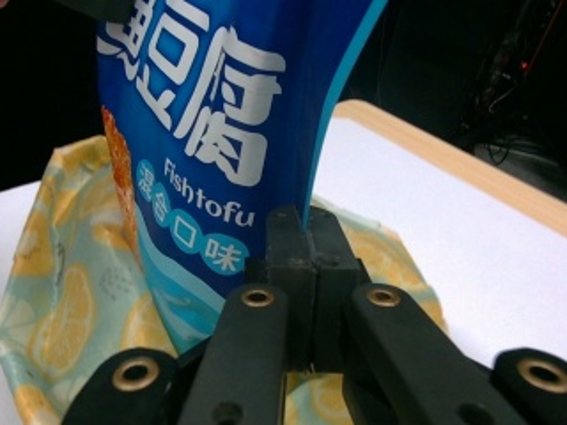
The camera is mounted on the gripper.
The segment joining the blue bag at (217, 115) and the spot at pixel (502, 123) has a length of 2005 millimetres.
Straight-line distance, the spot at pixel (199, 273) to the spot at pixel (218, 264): 11 millimetres.
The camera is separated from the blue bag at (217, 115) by 105 millimetres.
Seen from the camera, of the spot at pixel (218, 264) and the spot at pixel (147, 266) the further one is the spot at pixel (147, 266).
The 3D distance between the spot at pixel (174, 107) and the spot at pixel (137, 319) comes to 92 millimetres.
